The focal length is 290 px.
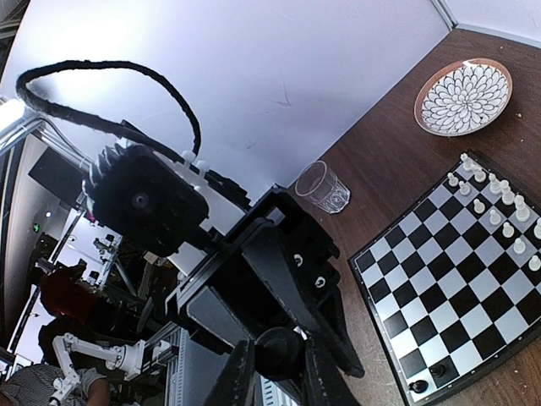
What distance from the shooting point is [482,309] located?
260mm

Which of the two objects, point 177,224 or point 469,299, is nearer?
point 177,224

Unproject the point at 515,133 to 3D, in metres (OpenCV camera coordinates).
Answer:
(0.380, -0.107, 0.334)

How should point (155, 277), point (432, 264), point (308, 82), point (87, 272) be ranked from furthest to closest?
point (155, 277) > point (87, 272) > point (308, 82) > point (432, 264)

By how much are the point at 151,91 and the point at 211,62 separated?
0.175m

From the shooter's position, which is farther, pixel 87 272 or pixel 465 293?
pixel 87 272

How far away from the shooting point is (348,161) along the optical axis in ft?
2.133

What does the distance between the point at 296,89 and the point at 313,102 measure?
0.060 meters

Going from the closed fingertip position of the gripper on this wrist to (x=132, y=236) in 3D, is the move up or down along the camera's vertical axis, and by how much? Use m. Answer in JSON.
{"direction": "up", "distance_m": 0.039}

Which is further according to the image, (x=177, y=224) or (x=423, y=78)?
(x=423, y=78)

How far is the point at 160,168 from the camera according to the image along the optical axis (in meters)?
0.107

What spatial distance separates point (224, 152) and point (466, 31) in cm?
73.8

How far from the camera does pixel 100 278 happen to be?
122.70 inches

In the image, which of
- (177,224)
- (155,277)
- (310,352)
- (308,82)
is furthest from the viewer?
(155,277)

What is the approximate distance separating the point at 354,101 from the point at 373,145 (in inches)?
7.54

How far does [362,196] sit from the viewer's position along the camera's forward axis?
1.824 ft

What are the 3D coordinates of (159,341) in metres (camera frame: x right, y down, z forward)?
(-0.419, 0.508, 0.899)

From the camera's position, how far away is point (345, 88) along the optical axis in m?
0.709

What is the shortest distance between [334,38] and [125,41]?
1.722 feet

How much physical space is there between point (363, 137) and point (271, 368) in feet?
2.102

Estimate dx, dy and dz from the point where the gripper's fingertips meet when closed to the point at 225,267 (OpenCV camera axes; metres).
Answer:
(-0.027, -0.021, 0.051)

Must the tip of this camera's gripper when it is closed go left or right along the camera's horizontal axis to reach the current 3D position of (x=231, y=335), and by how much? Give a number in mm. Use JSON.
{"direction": "left", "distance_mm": 21}

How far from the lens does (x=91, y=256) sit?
10.783 ft

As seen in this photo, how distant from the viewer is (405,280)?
37.0cm

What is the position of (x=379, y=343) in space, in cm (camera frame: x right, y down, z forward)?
(15.1, 20.5, 35.9)

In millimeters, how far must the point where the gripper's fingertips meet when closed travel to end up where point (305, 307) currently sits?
23

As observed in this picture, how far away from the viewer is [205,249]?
0.161 metres
